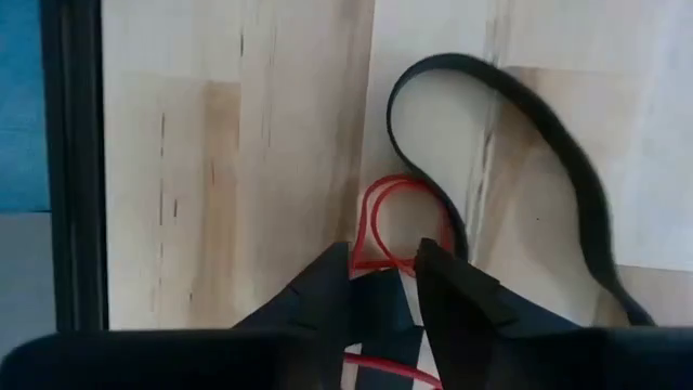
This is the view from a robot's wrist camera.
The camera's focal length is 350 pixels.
i need the depth for the black frame rail located at <74, 163>
Use millimetres. Just the number.
130
Pick the nearer of the point at <196, 294> and the point at <426, 280>.
point at <426, 280>
Between the point at <69, 157> and the point at <547, 316>, what's closest to the camera?
point at <547, 316>
Tell me how far it is between the point at <138, 46> and the black frame rail located at <74, 163>. Use millimetres. Just the number.
50
Along the viewing direction, how far away is the point at <476, 77>? Use millimetres. Just the number.
116
Could you estimate how far the point at <138, 46> is from the camera? Use millimetres. Just the number.
122
Camera-to-point at <364, 320> range? Use millimetres. Just the number.
113
what's the real distance the point at <196, 294> to the point at <547, 316>
Use millimetres. Just the number.
120
